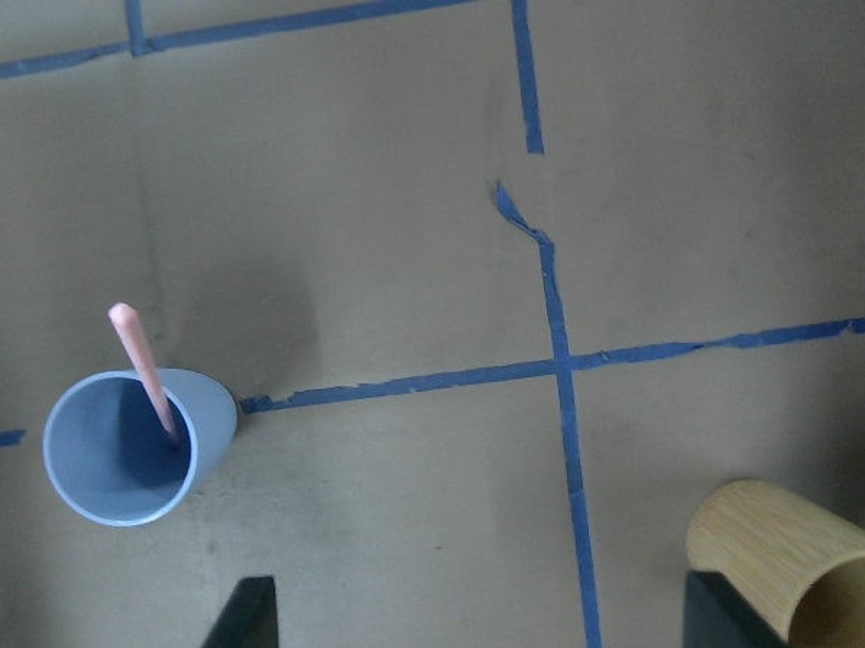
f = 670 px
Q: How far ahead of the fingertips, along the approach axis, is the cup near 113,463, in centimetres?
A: about 22 cm
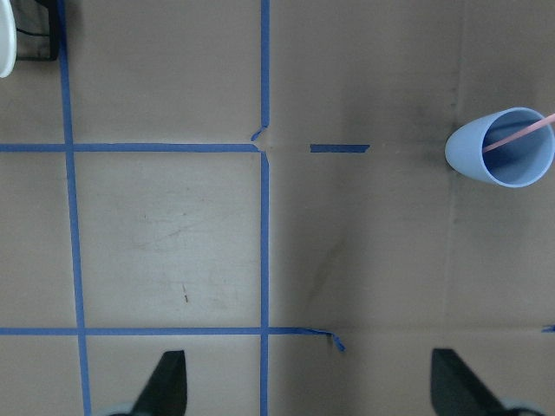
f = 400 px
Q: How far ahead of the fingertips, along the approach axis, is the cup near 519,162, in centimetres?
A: about 29 cm
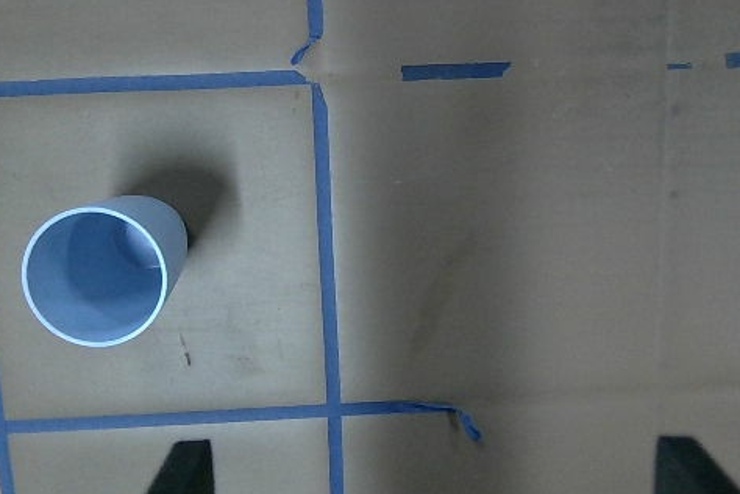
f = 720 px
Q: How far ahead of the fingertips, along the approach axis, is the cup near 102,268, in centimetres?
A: about 31 cm
